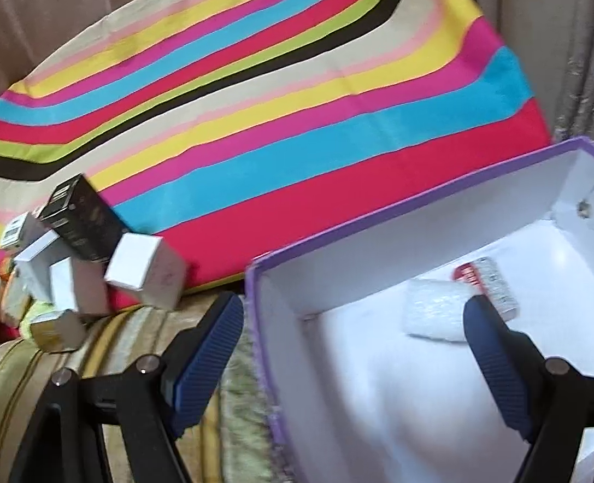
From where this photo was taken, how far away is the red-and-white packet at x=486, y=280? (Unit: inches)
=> Around 9.9 in.
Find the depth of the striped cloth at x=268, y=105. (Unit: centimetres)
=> About 35.7 cm from the camera.
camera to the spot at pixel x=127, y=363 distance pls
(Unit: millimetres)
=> Somewhere near 175 mm.
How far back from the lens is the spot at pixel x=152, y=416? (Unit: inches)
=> It's about 2.5 in away.
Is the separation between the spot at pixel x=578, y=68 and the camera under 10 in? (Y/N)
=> N.
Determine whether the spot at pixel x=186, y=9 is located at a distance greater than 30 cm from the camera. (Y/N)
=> Y.
